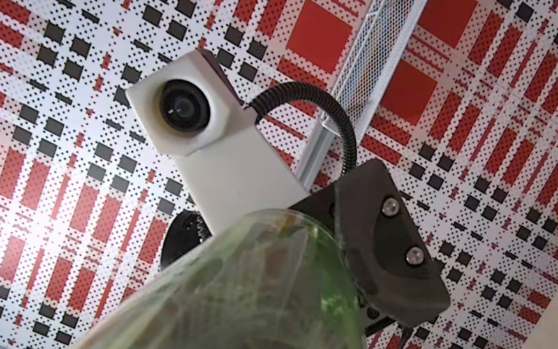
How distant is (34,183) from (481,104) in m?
0.653

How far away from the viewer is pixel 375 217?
0.178m

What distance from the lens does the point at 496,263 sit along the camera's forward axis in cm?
70.2

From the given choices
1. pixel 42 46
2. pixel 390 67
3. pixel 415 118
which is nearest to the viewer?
pixel 390 67

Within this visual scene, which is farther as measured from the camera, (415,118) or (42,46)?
(42,46)

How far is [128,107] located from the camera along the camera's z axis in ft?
2.415

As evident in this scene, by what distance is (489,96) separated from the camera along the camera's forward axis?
673mm

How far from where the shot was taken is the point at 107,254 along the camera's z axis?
773 millimetres

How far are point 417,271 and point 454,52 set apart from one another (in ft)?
1.855

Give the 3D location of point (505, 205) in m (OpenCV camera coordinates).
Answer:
(0.358, 0.043, 0.689)

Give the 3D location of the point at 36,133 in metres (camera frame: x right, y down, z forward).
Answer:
(-0.319, -0.043, 0.756)

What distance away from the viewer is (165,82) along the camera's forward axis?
0.212m

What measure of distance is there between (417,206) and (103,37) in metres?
0.484

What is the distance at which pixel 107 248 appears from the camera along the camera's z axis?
0.771 m

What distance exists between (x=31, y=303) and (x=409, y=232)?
0.757 meters

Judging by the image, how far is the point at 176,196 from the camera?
29.44 inches

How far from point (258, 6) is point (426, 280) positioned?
580mm

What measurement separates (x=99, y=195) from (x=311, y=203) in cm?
61.6

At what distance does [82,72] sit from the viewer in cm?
73.7

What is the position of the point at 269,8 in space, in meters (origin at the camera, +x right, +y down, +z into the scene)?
(-0.002, -0.205, 0.696)

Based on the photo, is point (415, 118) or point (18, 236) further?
point (18, 236)

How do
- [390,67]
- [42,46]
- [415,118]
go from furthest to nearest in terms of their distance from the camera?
[42,46]
[415,118]
[390,67]
